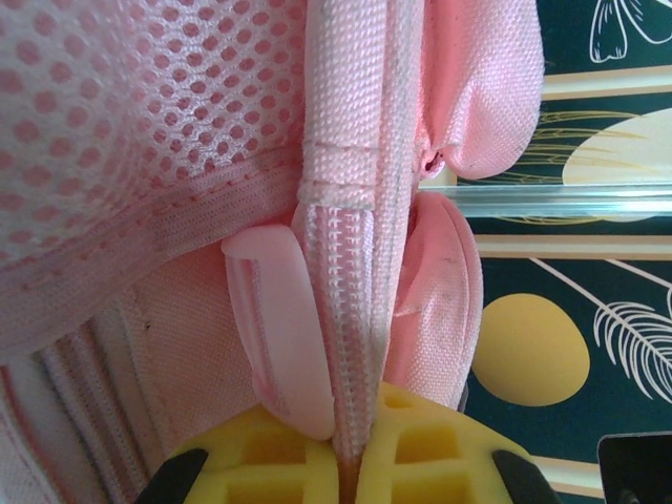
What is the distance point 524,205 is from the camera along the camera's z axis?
72.1 cm

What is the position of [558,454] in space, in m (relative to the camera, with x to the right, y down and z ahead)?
(0.325, 0.290, 0.597)

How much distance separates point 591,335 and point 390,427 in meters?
0.699

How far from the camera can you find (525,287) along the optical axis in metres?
0.691

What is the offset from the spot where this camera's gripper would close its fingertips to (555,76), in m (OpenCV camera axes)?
(0.262, -0.246, 0.394)

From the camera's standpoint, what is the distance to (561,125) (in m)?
0.564

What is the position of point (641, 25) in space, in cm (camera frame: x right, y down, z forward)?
(31.0, -23.1, 41.6)

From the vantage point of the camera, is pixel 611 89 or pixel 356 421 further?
pixel 611 89

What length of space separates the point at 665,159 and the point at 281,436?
74.1 cm

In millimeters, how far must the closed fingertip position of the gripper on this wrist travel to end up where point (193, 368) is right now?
36

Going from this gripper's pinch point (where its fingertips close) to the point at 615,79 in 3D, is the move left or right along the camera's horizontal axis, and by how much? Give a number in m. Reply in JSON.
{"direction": "right", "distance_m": 0.328}

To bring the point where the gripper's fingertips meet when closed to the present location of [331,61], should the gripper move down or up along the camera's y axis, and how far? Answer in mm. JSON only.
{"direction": "up", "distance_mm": 63}

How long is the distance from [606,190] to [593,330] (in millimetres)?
232

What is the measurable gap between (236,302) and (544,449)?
0.683m

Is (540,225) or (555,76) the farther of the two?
(540,225)

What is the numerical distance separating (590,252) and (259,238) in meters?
0.756

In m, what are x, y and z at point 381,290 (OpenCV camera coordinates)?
(0.008, 0.006, 0.070)

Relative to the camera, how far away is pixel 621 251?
0.673 m

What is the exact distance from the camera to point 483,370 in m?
0.659

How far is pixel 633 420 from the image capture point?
0.591 metres

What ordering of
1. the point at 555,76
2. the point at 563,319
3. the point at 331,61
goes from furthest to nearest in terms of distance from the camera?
the point at 563,319 → the point at 555,76 → the point at 331,61

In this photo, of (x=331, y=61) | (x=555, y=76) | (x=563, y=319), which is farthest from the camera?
(x=563, y=319)

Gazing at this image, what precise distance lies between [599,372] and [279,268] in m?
0.714

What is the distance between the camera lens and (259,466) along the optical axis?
0.198 feet

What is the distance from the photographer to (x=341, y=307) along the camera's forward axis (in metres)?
0.067

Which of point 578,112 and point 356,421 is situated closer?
point 356,421

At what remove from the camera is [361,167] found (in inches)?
2.61
